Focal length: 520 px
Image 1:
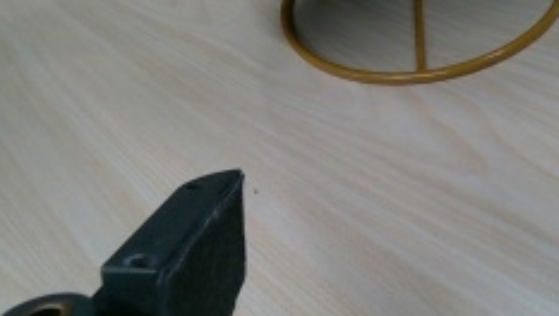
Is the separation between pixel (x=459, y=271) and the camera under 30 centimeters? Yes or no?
Yes.
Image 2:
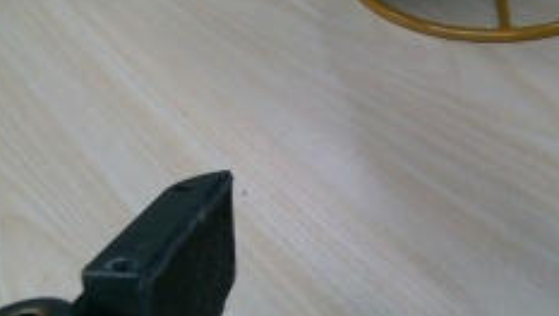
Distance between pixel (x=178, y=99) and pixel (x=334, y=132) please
7.5 centimeters.
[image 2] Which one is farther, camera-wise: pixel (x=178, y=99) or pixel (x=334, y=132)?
Pixel (x=178, y=99).
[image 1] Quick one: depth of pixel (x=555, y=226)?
17.4 centimeters.
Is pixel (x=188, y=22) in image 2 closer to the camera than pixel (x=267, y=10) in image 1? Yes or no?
Yes.
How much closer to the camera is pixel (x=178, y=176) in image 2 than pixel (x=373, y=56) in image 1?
5.0 centimeters.
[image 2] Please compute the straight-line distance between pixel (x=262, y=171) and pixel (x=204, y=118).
4.1 centimeters.
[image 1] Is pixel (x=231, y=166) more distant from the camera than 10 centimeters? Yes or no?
Yes.
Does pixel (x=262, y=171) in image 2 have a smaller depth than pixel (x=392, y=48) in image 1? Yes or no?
Yes.
